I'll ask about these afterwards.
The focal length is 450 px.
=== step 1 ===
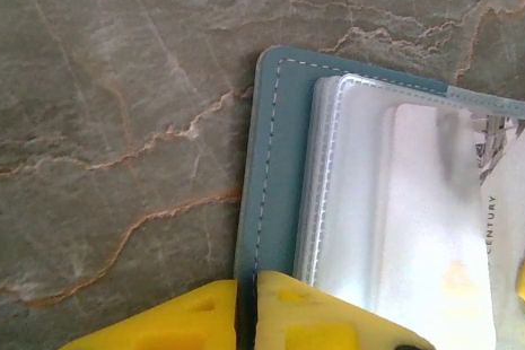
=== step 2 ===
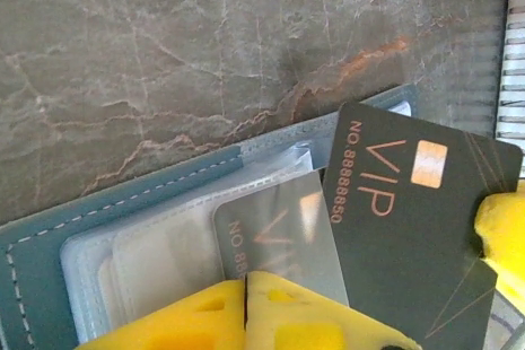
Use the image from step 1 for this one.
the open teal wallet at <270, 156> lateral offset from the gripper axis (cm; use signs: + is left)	-0.3
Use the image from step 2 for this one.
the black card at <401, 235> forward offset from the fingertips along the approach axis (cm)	2.0
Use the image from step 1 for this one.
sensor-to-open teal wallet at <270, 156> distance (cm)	9.2
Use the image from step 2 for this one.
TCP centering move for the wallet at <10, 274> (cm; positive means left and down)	[4.0, -1.9]
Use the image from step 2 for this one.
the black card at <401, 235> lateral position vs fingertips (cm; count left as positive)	-3.7
